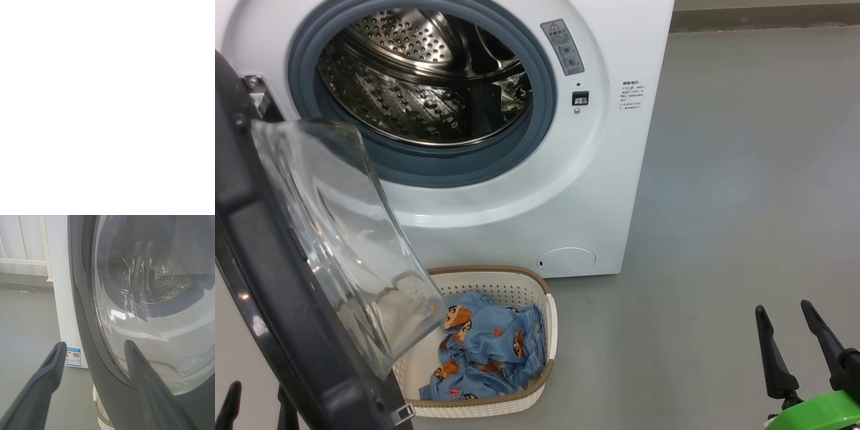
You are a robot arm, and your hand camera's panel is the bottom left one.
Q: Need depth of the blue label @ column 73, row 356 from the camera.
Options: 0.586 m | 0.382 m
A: 0.586 m
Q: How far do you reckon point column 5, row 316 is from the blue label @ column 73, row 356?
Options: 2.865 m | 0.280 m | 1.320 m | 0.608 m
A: 0.608 m
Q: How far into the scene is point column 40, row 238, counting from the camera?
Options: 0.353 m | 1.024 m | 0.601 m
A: 1.024 m
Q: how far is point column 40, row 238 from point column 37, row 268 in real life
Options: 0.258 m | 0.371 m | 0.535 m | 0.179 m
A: 0.258 m
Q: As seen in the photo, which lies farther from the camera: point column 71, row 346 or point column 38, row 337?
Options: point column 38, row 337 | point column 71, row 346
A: point column 38, row 337
